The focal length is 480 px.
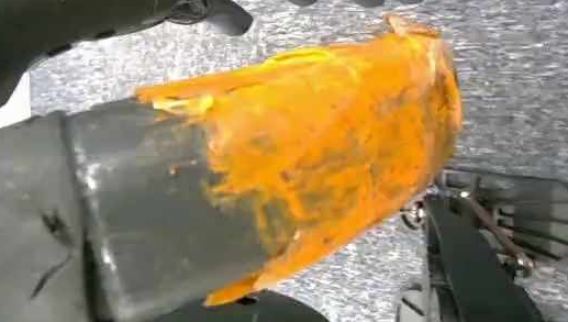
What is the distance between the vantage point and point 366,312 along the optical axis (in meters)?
0.67

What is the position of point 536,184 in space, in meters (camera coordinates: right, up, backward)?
(0.269, -0.024, -0.498)

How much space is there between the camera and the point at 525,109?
0.50 metres

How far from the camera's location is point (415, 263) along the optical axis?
2.017 feet

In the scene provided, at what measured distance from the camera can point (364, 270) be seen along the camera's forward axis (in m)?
0.66

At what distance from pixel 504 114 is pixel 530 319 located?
12.15 inches

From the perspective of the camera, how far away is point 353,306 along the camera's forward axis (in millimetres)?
685

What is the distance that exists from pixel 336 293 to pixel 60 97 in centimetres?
75.8

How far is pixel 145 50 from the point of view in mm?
874

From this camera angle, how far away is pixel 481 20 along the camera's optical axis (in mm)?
509

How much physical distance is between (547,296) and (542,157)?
15.4 cm

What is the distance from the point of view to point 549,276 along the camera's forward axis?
1.700 ft

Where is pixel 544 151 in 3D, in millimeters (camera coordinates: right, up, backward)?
(277, 10, -497)

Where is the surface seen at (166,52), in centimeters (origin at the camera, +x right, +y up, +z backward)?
(-20.7, 19.3, -83.9)

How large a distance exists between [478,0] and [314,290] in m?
0.46

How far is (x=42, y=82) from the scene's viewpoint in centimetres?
111.0

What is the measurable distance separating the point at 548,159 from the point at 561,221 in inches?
2.55
